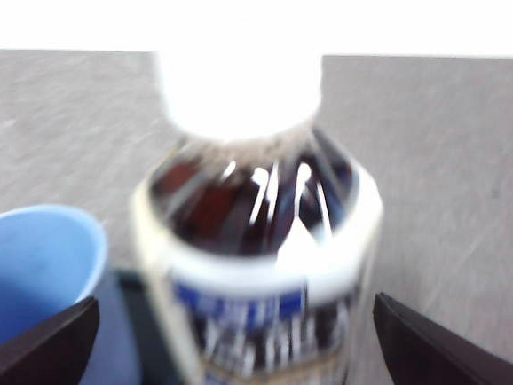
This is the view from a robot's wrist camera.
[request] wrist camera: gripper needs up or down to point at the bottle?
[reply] up
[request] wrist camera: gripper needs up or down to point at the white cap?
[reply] up
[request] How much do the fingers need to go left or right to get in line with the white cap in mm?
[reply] left by 4 mm
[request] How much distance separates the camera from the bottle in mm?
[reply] 80 mm
